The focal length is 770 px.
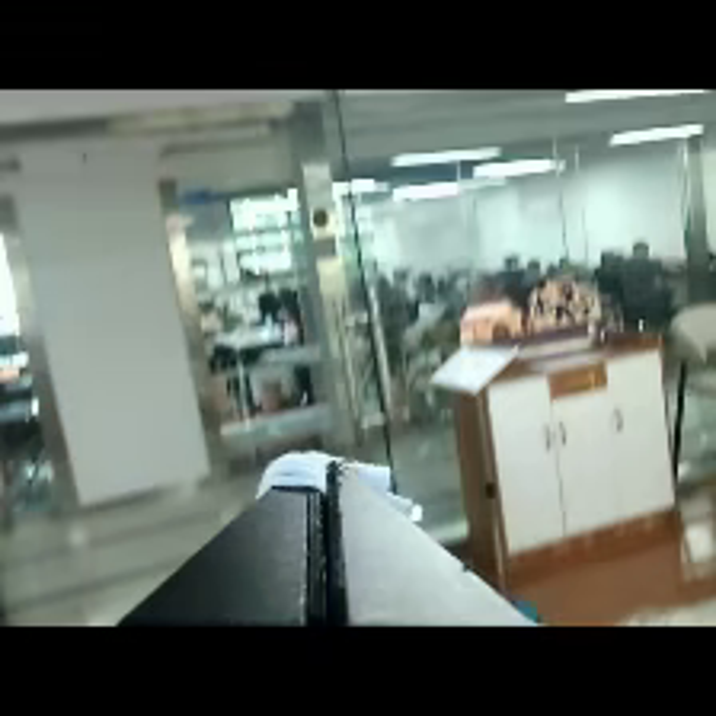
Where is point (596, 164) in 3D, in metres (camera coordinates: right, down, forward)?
(1.236, -0.970, 3.613)

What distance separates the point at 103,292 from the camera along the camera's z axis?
9.363ft

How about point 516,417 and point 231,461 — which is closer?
point 516,417

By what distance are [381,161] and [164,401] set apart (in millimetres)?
1451

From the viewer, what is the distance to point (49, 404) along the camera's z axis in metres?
2.81

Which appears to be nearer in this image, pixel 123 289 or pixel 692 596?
pixel 692 596

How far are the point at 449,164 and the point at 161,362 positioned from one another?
159.9 centimetres

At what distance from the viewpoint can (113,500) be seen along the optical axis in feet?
9.56

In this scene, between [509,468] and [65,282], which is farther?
[65,282]

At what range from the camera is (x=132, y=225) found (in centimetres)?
289.2

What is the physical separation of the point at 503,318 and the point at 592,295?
0.38 meters

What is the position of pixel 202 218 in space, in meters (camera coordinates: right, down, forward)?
(-0.555, -0.644, 3.262)

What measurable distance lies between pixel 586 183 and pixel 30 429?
8.776 feet

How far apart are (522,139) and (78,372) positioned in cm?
222.7

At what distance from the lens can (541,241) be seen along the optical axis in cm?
359.4

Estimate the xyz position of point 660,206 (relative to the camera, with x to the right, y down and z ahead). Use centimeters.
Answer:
(156.6, -78.9, 368.2)

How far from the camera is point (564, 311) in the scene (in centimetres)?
326.1

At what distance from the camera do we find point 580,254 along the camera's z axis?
3635 millimetres

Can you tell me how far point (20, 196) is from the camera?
275.5cm

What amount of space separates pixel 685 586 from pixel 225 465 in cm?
179.0

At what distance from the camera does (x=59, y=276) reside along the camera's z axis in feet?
9.20
